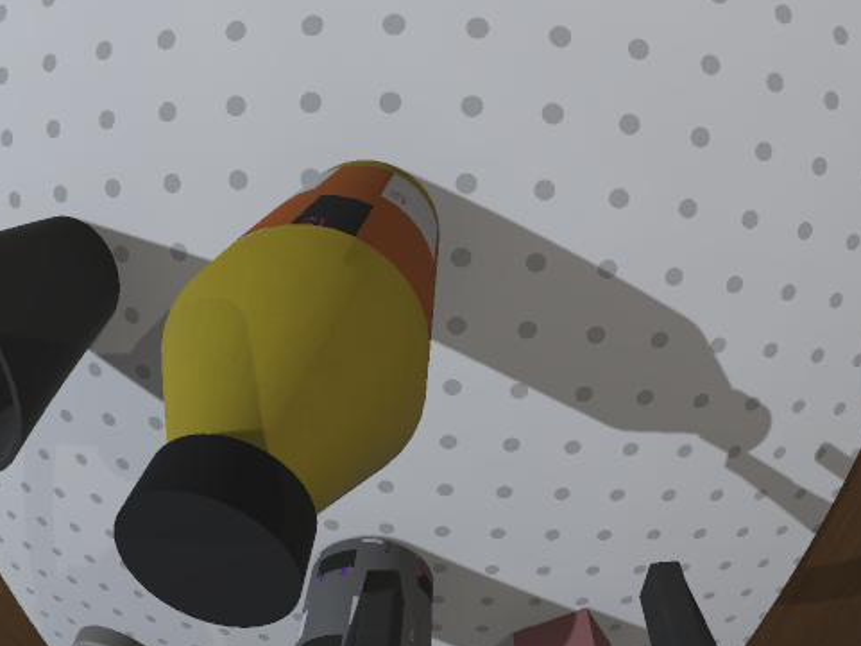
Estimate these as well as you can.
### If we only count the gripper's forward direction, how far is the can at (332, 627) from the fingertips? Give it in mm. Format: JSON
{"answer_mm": 83}

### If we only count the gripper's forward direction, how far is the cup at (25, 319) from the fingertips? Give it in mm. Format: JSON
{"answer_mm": 72}

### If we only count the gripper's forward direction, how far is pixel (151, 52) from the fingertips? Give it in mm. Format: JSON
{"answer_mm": 155}

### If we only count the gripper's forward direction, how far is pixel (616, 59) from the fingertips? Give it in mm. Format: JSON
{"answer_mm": 158}

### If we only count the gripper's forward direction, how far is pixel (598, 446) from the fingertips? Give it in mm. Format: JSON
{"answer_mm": 154}

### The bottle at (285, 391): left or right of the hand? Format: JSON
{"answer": "left"}

